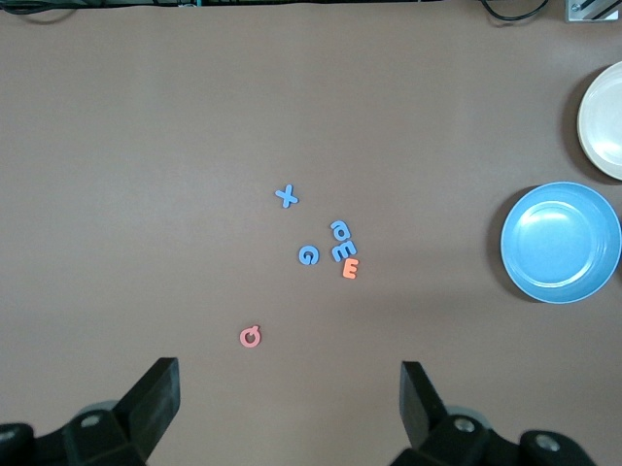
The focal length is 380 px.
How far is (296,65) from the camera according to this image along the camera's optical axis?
2.008ft

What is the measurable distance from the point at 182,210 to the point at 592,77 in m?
0.712

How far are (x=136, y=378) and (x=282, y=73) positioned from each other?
563mm

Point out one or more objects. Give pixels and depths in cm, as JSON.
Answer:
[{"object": "pink letter", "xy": [251, 336], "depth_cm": 62.6}]

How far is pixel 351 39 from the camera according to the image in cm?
61.1

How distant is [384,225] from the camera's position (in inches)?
24.57

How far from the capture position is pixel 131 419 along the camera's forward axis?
11.4 centimetres

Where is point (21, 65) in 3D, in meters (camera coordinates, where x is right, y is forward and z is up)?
(-0.474, 0.607, 0.279)

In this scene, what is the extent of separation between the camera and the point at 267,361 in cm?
63.2

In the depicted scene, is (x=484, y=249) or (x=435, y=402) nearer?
(x=435, y=402)

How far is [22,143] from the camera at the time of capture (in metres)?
0.612

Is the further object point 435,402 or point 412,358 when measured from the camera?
point 412,358

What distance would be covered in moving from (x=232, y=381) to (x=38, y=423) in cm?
33.7

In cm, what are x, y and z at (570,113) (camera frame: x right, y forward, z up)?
(42.5, 62.0, 20.6)

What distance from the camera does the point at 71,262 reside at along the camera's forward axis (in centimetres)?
62.1

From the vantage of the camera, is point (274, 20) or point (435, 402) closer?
point (435, 402)

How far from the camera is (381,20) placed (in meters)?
0.611

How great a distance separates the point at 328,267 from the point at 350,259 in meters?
0.039
